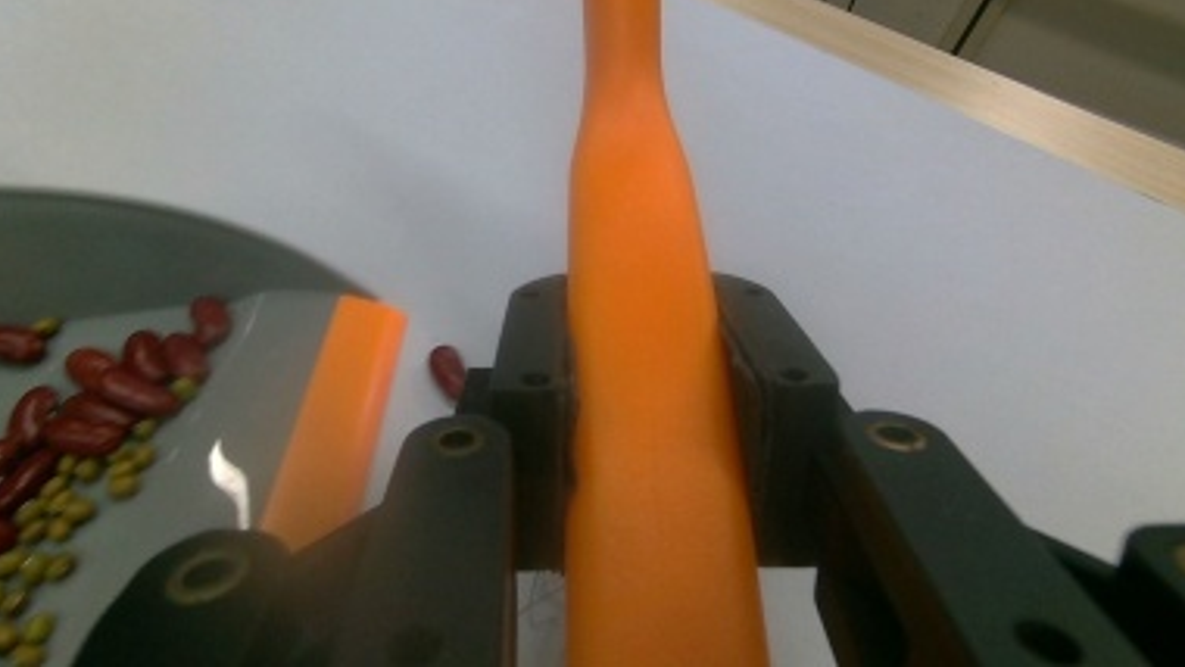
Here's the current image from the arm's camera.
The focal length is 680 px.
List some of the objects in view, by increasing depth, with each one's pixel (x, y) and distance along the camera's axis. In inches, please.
- red kidney bean: [73, 434], 5.5 in
- red kidney bean: [26, 422], 5.6 in
- red kidney bean: [88, 406], 5.7 in
- red kidney bean: [123, 388], 5.8 in
- red kidney bean: [85, 366], 6.0 in
- red kidney bean: [145, 353], 6.1 in
- red kidney bean: [182, 353], 6.2 in
- red kidney bean: [210, 316], 6.5 in
- red kidney bean: [447, 369], 6.5 in

